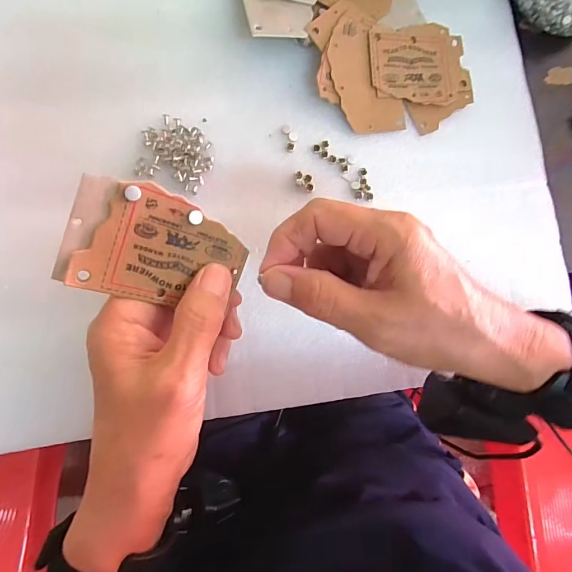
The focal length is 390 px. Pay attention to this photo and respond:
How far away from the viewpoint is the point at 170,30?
0.285 metres

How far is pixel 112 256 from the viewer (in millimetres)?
181

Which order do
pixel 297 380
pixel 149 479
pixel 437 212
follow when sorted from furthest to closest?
pixel 437 212
pixel 297 380
pixel 149 479

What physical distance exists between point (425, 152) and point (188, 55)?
0.629 ft

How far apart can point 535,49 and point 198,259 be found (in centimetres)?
35.7

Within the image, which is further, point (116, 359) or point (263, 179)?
point (263, 179)

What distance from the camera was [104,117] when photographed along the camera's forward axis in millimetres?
269

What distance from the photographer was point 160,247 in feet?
0.623

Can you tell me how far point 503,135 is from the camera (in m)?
0.310

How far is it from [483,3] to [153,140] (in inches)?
11.71

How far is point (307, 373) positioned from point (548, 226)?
22.2cm

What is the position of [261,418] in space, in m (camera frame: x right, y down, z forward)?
(-0.025, 0.135, 0.393)

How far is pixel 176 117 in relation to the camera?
27.4 cm

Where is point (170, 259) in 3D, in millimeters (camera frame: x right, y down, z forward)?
(-58, -13, 194)

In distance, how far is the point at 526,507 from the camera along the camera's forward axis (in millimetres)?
561

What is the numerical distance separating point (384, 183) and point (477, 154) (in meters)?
0.084

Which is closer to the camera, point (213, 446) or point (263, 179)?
point (263, 179)

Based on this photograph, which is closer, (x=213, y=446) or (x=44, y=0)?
(x=44, y=0)

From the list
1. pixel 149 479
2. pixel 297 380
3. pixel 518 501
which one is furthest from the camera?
pixel 518 501

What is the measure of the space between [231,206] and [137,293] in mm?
109

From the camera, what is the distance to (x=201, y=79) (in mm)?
282

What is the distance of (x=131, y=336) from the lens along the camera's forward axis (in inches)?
7.20

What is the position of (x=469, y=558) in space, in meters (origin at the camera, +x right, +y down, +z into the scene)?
(0.121, 0.180, 0.255)
